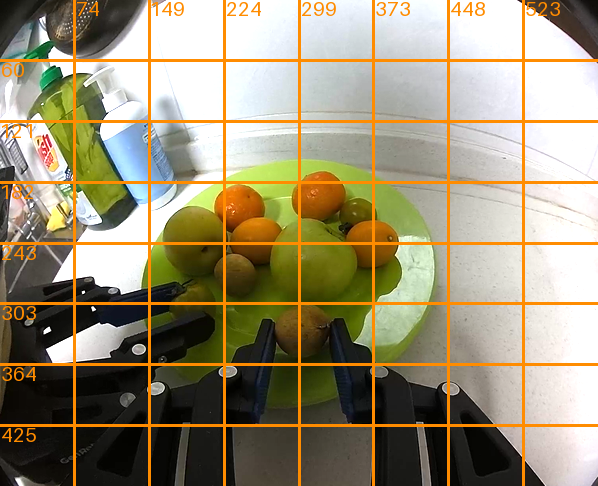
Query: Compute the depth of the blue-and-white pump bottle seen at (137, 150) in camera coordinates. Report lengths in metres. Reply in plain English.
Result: Estimated at 0.203 m.
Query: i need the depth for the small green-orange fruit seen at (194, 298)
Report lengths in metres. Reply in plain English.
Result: About 0.130 m from the camera.
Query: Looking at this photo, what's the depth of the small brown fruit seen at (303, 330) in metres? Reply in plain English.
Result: Somewhere near 0.106 m.
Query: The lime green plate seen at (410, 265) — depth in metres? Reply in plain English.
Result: Maybe 0.148 m.
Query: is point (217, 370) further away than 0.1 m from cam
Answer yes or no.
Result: No.
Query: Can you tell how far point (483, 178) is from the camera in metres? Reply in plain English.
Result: 0.221 m, roughly.
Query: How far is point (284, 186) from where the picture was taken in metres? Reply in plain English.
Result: 0.231 m or so.
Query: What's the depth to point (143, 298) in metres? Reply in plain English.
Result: It's about 0.120 m away.
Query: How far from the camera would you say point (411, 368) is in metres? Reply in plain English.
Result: I'd estimate 0.119 m.
